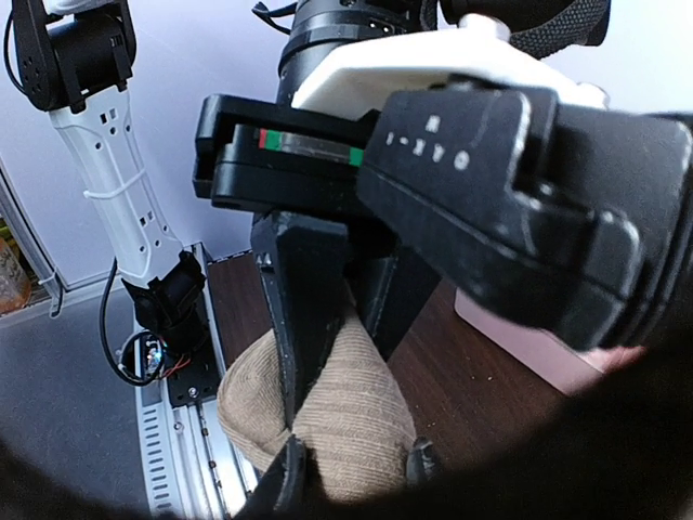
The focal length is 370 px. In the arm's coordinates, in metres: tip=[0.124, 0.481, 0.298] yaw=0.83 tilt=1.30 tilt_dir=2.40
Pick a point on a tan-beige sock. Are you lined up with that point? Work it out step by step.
Tan-beige sock: at (354, 423)
Spot straight below the gripper: (357, 454)
Gap right in the image ≈ -0.001 m
Gap up in the image ≈ 0.004 m
Image right, in the arm's axes = (cos(yaw), sin(yaw)) = (cos(0.83), sin(0.83)) = (0.675, 0.738)
Image up, in the arm's axes = (-sin(yaw), cos(yaw)) = (-0.738, 0.675)
Move = gap right × image right + gap up × image up = -0.001 × (0.675, 0.738) + 0.004 × (-0.738, 0.675) = (-0.004, 0.002) m
Goal = tip + move = (0.124, 0.481) + (-0.004, 0.002) = (0.120, 0.483) m
Distance to move = √((-0.004)² + 0.002²) = 0.004 m
Lined up (within 0.02 m)? 0.004 < 0.02, so yes
